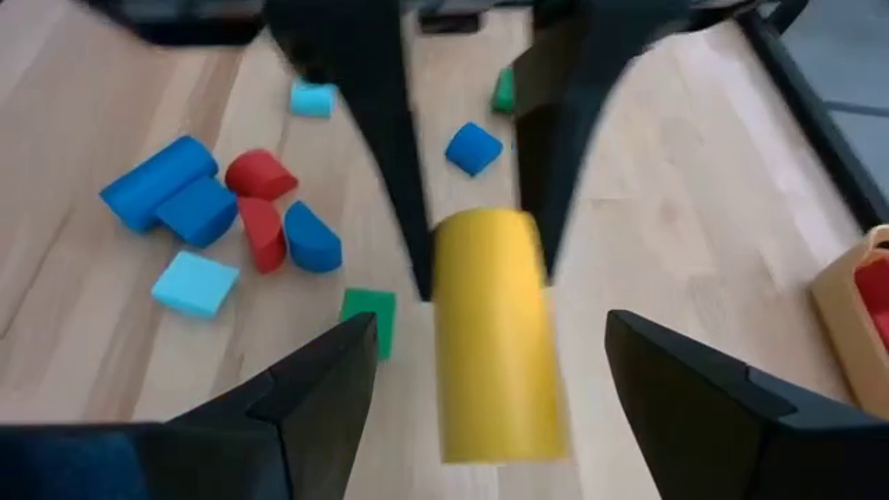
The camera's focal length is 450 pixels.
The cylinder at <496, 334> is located 6 millimeters from the end effector's fingertips.
